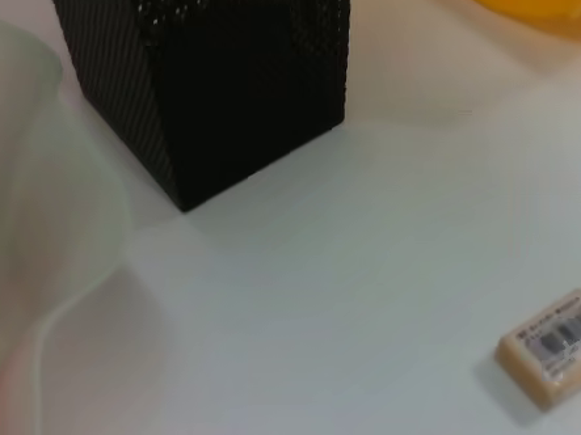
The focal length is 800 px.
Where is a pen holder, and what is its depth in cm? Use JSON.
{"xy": [215, 38], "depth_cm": 23.1}
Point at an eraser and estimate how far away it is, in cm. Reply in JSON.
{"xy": [564, 345], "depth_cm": 23.9}
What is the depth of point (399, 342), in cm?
25.4
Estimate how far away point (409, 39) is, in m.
0.33
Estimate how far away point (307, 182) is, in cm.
28.9
